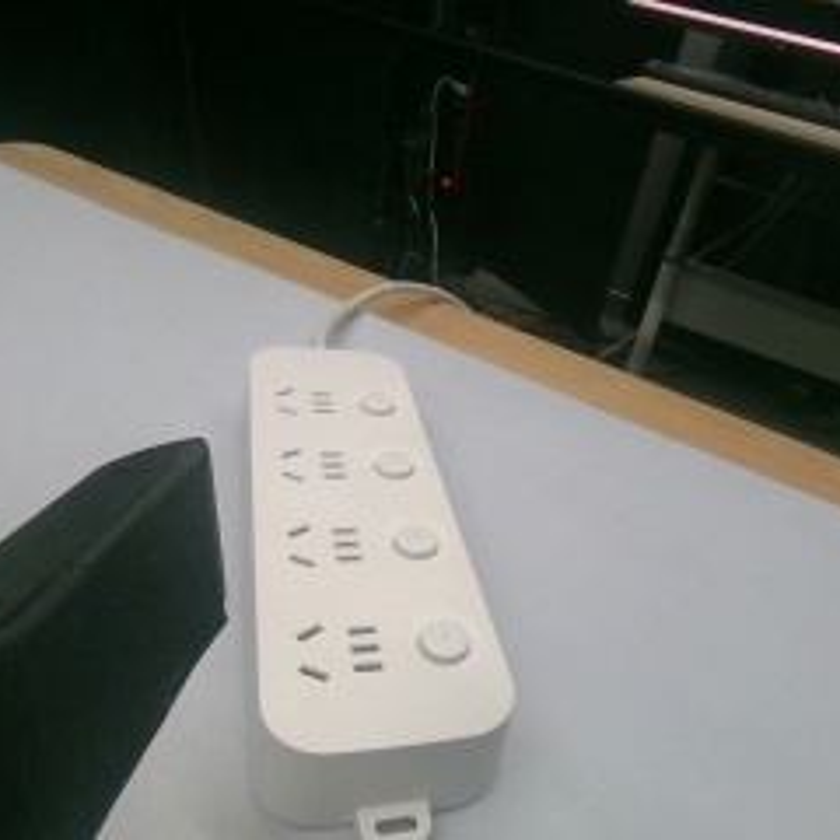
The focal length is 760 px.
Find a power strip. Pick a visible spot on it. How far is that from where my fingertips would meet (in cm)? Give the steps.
Where the fingertips would meet: pixel (538, 464), depth ≈ 11.2 cm
Power strip: pixel (362, 568), depth ≈ 23.0 cm
Ahead = object depth - fingertip depth = 23.0 - 11.2 = 11.8 cm
Right of the fingertips ≈ -4.4 cm
Down from the fingertips ≈ 3.9 cm
Straight-line distance = √(ahead² + right² + down²) = √(11.8² + (-4.4)² + 3.9²) = 13.2 cm
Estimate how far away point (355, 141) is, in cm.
196.9
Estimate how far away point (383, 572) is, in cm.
23.1
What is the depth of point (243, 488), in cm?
30.0
